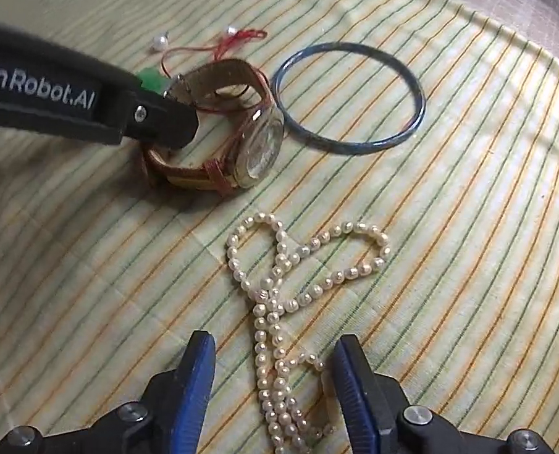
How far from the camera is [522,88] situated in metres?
0.17

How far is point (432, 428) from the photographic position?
0.220ft

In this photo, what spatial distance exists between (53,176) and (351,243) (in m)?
0.14

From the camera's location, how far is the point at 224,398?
0.386 feet

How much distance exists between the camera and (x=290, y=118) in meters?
0.16

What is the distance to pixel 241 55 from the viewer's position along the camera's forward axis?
17.9 centimetres

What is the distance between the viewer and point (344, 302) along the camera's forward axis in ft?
0.42

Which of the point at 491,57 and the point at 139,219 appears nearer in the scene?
the point at 139,219

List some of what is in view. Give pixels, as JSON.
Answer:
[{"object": "pearl necklace", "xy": [282, 387]}]

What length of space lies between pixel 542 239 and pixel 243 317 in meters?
0.13

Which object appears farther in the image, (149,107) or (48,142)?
(48,142)

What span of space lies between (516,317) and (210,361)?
113mm

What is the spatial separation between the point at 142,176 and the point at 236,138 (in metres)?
0.05

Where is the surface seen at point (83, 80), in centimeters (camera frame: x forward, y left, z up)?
(7.4, 4.4, 3.4)

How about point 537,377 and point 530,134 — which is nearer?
point 537,377

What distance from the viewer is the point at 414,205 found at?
14.2 cm

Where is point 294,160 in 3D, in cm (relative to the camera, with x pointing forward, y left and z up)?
(15.3, -0.6, 2.7)

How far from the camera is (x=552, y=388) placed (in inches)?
4.33
